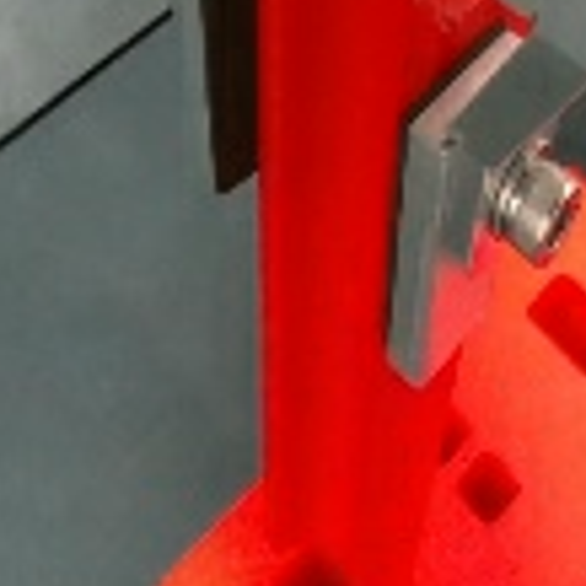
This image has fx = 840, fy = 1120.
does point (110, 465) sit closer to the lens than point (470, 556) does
no
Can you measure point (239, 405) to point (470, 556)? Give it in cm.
13.2 cm
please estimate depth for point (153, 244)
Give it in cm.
43.6 cm
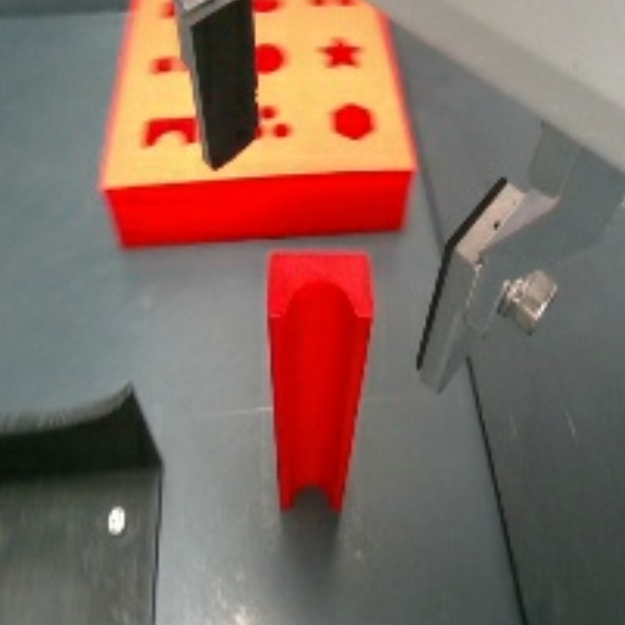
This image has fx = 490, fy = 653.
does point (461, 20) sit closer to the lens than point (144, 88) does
yes
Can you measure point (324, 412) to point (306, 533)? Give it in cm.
7.9 cm
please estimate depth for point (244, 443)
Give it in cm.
31.3 cm
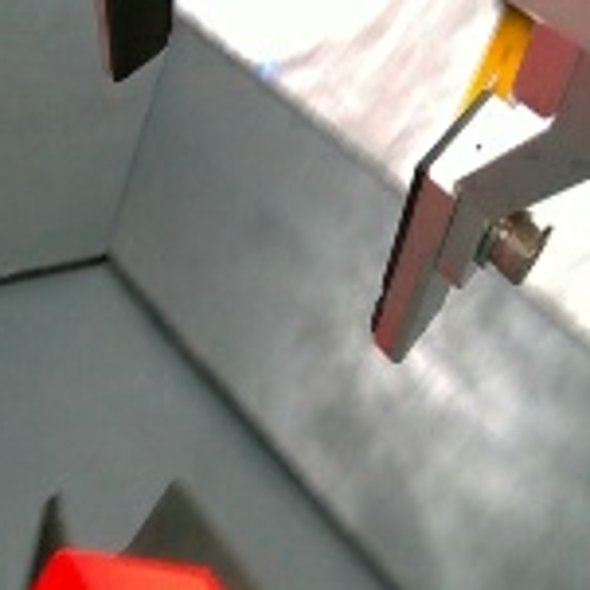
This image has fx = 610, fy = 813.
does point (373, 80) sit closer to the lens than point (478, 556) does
no
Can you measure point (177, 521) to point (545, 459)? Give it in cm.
26.5 cm
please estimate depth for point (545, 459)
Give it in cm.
45.5 cm
